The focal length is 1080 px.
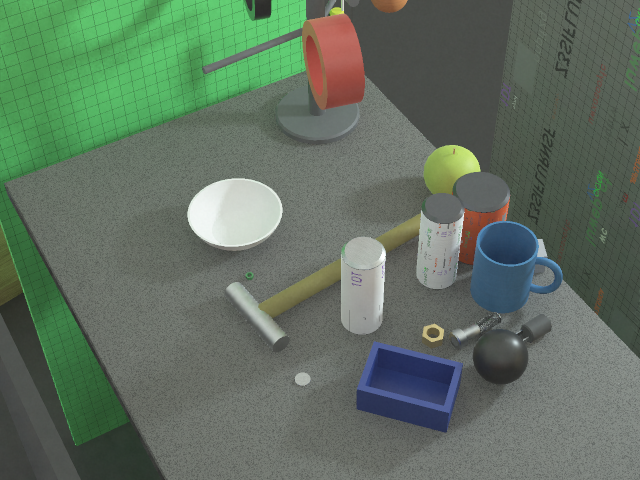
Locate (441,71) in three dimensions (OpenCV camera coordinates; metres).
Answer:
(0.346, -0.479, 3.062)

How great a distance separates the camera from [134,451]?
2.233m

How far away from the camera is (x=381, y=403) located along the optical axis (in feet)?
4.148

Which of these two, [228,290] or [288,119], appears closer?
[228,290]

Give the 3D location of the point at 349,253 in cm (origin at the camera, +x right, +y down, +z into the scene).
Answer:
(3.5, 1.6, 128.0)

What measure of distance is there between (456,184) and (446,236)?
9.0cm

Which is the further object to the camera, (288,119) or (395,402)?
(288,119)

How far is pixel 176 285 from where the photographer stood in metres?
1.425

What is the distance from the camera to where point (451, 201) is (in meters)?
1.336

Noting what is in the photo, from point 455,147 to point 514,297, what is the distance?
247 millimetres

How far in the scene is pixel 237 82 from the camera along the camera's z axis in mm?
1809

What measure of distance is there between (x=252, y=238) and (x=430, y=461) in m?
0.412

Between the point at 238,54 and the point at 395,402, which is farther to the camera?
the point at 238,54

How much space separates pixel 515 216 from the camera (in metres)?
2.177

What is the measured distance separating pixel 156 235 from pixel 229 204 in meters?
0.111

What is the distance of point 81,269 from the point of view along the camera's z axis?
1446mm

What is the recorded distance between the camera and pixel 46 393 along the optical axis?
2333mm
